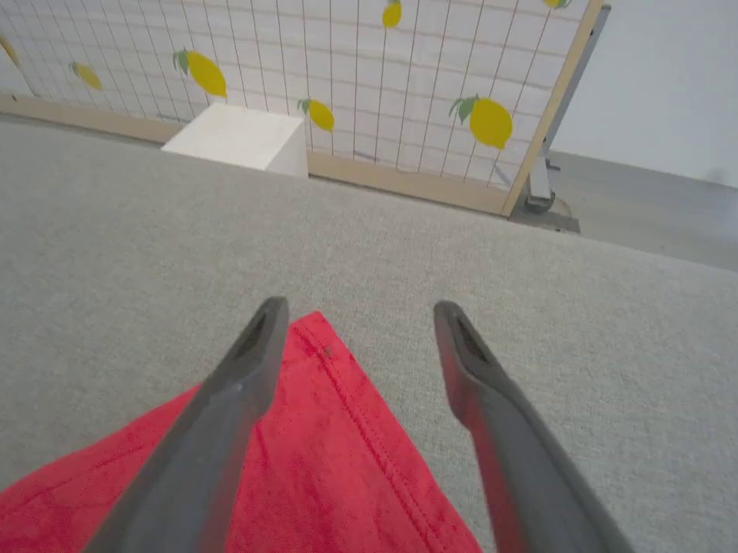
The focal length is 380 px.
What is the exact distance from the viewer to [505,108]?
27.08 inches

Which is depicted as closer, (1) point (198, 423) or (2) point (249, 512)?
(1) point (198, 423)

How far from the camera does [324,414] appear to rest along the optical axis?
180 millimetres

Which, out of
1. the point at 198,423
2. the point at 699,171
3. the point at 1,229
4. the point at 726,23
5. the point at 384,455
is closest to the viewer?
the point at 198,423

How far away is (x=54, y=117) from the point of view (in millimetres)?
990

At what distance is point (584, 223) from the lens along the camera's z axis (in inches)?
34.32

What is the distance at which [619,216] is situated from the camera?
2.939 feet

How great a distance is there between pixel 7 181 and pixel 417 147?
668mm

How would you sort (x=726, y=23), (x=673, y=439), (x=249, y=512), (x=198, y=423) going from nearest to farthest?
(x=198, y=423) → (x=249, y=512) → (x=673, y=439) → (x=726, y=23)

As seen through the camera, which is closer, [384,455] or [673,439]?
[384,455]

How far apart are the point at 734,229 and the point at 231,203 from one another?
112.3 centimetres

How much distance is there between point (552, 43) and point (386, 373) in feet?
2.089

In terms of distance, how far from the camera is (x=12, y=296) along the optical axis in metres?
0.209

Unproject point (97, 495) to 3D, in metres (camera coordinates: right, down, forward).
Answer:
(-0.112, 0.091, 0.147)

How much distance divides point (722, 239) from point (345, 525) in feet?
3.580

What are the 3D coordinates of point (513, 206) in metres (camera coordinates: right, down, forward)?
(0.311, -0.151, 0.835)

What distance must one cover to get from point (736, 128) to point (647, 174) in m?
0.172

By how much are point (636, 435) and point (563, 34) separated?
0.620 m

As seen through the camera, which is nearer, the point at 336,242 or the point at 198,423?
the point at 198,423

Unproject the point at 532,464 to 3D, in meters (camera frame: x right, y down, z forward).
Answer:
(0.027, 0.031, 0.064)

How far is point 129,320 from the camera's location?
0.673 feet

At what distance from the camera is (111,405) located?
0.174 m

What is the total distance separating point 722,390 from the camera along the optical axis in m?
0.213
